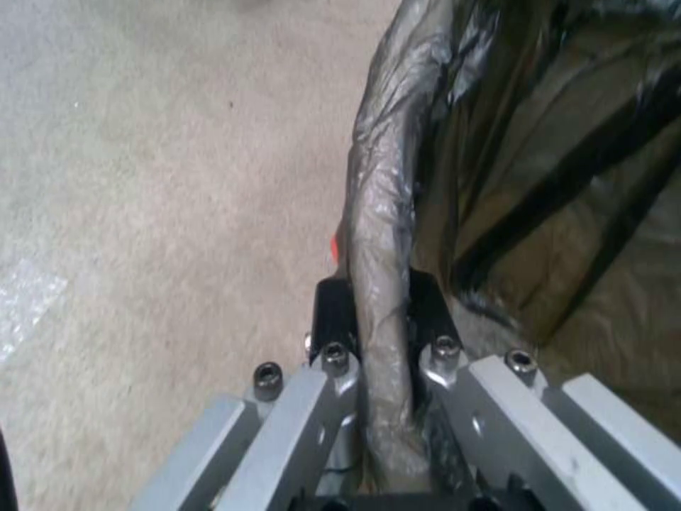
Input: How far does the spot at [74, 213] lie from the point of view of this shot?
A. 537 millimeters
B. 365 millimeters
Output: B. 365 millimeters
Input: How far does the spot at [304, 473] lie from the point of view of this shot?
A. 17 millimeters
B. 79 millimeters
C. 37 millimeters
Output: B. 79 millimeters
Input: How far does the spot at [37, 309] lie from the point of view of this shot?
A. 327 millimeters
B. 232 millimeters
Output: A. 327 millimeters
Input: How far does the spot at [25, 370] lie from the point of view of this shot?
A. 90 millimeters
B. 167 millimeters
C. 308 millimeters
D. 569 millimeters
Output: C. 308 millimeters
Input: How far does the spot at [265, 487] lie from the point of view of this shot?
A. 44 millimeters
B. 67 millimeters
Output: B. 67 millimeters
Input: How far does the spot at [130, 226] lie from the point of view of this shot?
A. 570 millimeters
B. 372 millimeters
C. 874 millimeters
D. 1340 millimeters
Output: B. 372 millimeters
